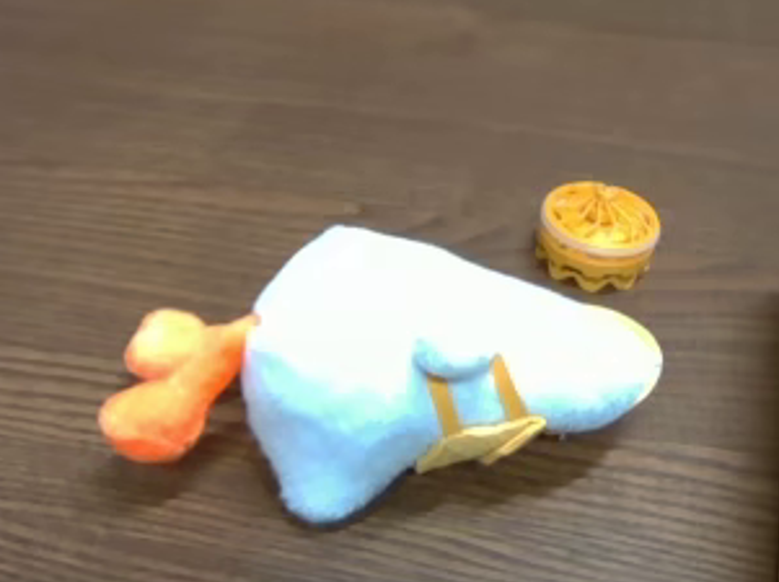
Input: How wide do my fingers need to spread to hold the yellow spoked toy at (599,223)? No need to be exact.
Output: Probably around 0.05 m.
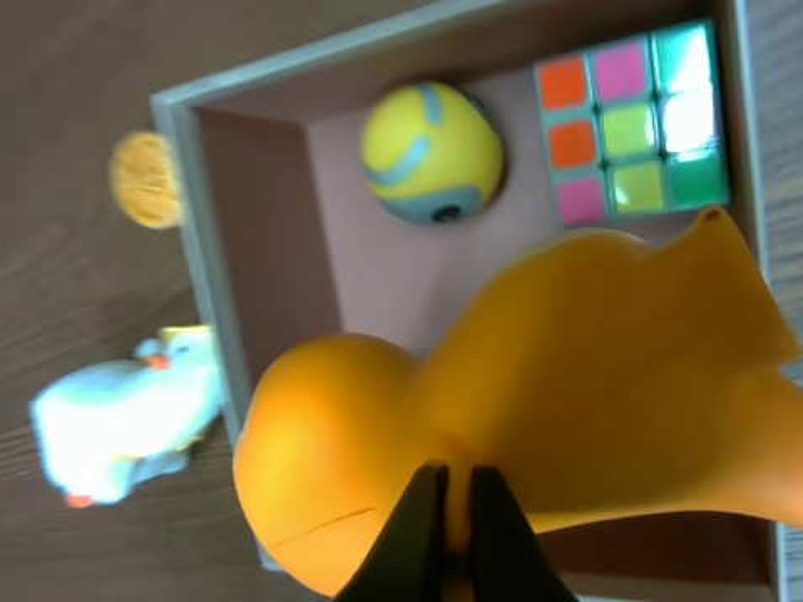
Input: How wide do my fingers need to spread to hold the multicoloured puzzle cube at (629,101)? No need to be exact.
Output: Probably around 0.06 m.
